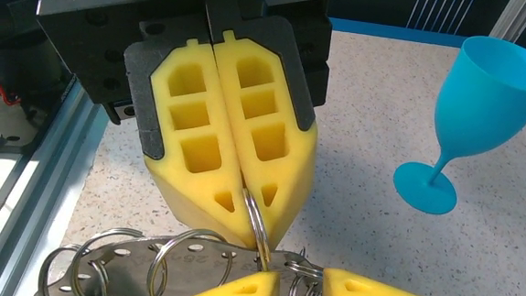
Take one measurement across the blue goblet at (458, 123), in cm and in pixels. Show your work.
Physical size ≈ 18.1 cm
Edges: (398, 192), (525, 49)
Size in pixels = √((525 - 398)² + (192 - 49)²) = 191 px
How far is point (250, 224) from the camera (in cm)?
9.6
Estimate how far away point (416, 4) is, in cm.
70.1
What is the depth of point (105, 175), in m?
0.337
